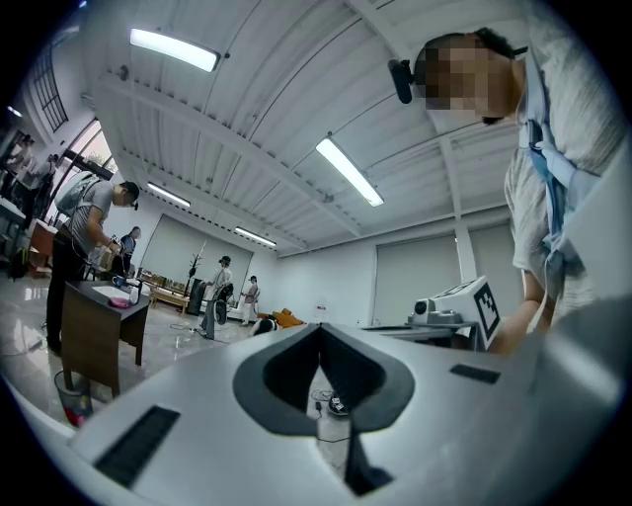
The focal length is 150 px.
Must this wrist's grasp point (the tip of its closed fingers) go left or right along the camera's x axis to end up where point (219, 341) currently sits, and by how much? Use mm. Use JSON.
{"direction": "left", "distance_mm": 1868}

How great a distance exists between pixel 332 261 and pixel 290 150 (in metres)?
2.66

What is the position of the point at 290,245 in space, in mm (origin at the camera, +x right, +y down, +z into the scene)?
(-825, -168, 4717)

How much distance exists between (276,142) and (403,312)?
126.21 inches

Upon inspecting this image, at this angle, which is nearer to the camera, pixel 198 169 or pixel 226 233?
pixel 198 169

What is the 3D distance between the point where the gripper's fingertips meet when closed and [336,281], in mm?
3403

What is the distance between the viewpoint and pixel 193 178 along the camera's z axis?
2368mm

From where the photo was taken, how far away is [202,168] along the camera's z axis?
2.12m

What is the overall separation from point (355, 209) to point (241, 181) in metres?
2.17

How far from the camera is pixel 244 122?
136.6 cm

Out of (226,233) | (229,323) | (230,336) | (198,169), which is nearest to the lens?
(198,169)

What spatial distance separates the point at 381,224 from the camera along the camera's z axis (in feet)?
9.32

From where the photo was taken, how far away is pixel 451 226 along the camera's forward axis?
6.693 feet

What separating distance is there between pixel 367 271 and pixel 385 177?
1.82 metres

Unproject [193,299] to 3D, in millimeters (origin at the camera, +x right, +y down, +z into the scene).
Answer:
(-3448, 1376, 3345)

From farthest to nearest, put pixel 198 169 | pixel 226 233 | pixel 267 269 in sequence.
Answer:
pixel 267 269 → pixel 226 233 → pixel 198 169

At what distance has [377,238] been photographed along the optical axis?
3.08 meters

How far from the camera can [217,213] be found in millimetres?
3576

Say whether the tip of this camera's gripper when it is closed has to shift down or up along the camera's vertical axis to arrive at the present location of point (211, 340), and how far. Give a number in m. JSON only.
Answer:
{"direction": "down", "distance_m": 1.646}

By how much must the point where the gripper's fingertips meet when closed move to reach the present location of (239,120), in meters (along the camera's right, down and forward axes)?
(-0.943, -1.643, 1.226)

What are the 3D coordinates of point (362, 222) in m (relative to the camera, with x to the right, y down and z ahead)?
(0.976, -0.590, 3.025)

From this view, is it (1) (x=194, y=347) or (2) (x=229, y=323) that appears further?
(2) (x=229, y=323)

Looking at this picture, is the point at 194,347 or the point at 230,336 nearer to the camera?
the point at 194,347

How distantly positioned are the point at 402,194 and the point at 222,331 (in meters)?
4.61

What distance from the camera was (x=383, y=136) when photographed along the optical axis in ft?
4.40

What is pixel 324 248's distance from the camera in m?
4.12

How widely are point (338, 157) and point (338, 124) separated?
41.6 cm
